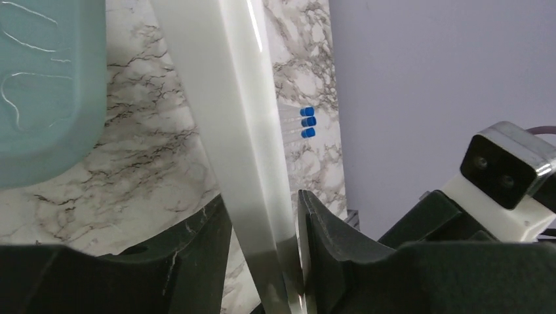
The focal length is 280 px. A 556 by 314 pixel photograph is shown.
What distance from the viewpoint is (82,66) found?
109mm

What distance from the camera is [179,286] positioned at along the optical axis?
63mm

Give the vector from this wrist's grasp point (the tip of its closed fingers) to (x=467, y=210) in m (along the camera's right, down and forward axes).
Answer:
(0.131, 0.015, 0.038)

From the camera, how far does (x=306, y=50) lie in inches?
21.54

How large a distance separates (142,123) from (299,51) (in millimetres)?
346

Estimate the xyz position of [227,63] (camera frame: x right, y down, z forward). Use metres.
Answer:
(-0.013, -0.024, 0.069)

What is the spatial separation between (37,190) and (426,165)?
651mm

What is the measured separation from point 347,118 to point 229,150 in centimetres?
65.2

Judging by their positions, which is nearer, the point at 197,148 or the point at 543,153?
the point at 543,153

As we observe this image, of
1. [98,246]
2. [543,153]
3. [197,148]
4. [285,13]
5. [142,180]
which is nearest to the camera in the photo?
[543,153]

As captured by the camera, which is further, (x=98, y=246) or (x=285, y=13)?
(x=285, y=13)

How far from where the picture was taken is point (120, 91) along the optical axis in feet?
0.861

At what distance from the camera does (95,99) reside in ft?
0.371

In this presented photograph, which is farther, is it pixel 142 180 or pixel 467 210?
pixel 142 180

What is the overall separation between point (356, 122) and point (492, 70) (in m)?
0.279

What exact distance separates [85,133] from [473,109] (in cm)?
63.9

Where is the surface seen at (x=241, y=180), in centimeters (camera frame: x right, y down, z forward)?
(-1.2, 0.6, 8.8)

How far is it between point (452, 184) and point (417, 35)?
49.5 centimetres

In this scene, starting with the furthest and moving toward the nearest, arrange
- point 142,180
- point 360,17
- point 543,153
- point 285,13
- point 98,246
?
point 360,17 → point 285,13 → point 142,180 → point 98,246 → point 543,153

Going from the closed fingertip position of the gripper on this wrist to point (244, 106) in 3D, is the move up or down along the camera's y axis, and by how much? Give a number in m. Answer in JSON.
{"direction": "up", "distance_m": 0.033}

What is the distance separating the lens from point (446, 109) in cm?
57.7

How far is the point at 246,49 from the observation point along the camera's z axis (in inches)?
2.78

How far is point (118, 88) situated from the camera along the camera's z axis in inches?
10.24

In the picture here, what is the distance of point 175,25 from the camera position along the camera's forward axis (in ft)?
0.210

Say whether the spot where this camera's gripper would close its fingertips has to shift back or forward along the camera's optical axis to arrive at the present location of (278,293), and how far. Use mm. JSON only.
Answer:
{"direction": "back", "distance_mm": 32}

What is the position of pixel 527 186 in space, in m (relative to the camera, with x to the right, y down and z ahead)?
(0.142, 0.015, 0.161)

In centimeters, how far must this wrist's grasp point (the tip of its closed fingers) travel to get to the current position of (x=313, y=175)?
42.6
